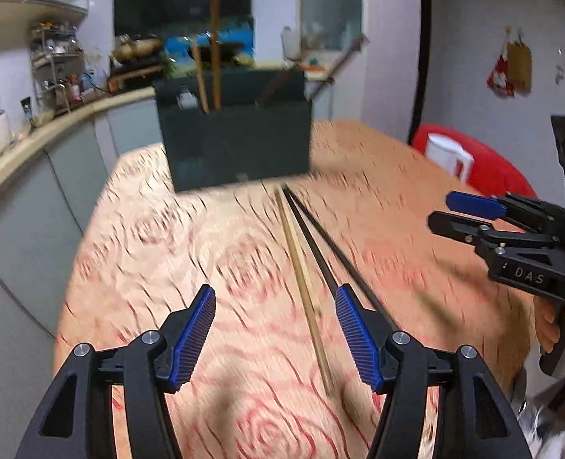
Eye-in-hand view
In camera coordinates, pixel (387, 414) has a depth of 1.8 inches.
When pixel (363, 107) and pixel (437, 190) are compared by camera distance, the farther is pixel (363, 107).
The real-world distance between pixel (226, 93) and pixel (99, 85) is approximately 56.3 inches.
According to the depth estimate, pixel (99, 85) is 39.6 inches from the camera.
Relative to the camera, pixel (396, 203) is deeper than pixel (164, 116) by 2.6 inches.
